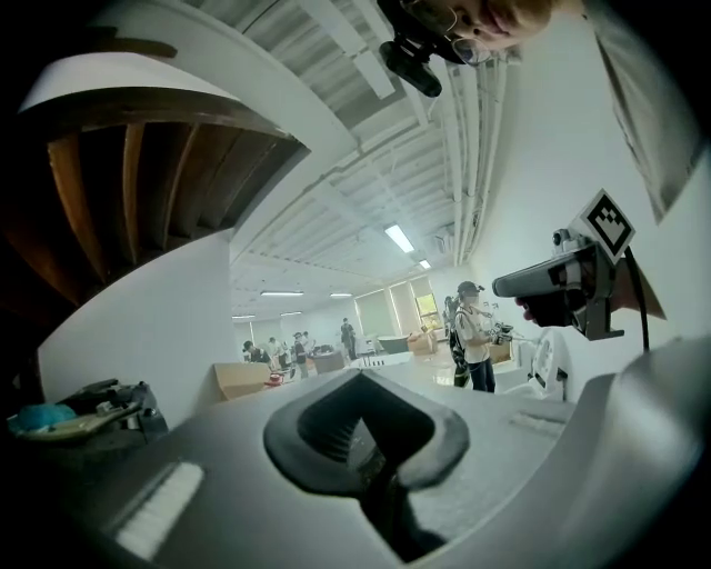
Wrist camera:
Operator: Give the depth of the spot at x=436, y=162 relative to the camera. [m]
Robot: 1.424 meters
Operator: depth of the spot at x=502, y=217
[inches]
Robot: 59.8 inches
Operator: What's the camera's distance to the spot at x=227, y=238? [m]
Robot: 1.489 meters
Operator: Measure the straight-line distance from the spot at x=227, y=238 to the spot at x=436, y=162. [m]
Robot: 2.348 meters
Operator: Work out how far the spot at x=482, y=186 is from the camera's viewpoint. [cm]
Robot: 138.3 centimeters
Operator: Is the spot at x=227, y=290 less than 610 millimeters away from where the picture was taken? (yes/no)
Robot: no
